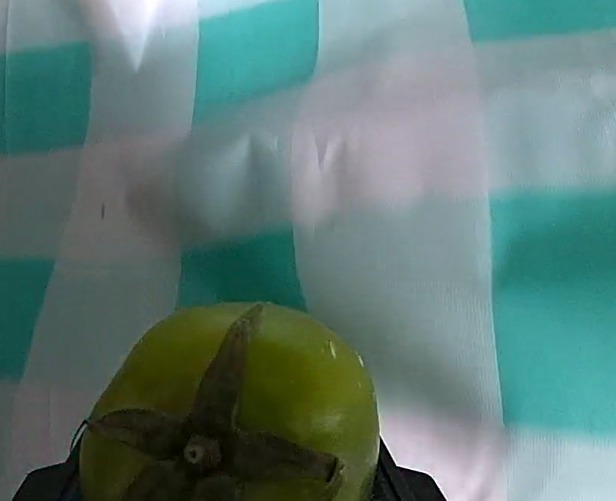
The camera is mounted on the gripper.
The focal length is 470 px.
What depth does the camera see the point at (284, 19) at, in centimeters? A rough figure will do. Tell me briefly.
The depth is 17 cm.
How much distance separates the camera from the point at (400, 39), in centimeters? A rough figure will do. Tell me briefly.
The depth is 14 cm.
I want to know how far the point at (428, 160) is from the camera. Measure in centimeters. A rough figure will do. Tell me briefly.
Roughly 13 cm from the viewpoint.
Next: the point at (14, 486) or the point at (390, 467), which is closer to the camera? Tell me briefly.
The point at (390, 467) is closer to the camera.
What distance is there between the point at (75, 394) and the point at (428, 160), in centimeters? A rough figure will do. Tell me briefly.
The distance is about 14 cm.
